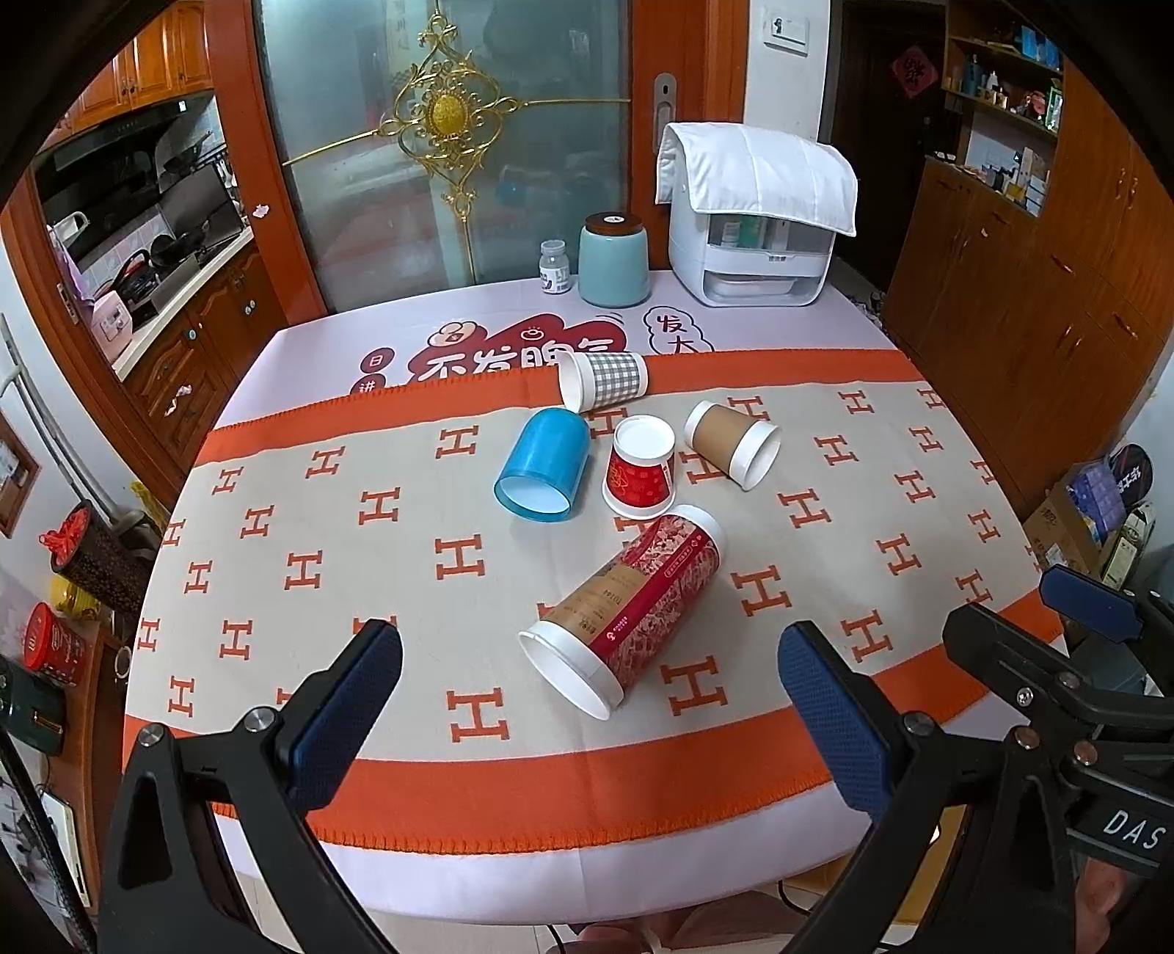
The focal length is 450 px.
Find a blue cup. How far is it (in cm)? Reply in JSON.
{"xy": [536, 485], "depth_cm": 40.5}
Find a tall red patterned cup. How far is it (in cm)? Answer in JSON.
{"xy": [637, 481], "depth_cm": 40.6}
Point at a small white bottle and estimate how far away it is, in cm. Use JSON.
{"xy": [552, 266], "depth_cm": 68.1}
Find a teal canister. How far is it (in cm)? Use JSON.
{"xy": [613, 240], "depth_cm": 58.9}
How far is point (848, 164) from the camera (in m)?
0.491
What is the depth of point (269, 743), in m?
0.060
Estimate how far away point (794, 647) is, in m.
0.104
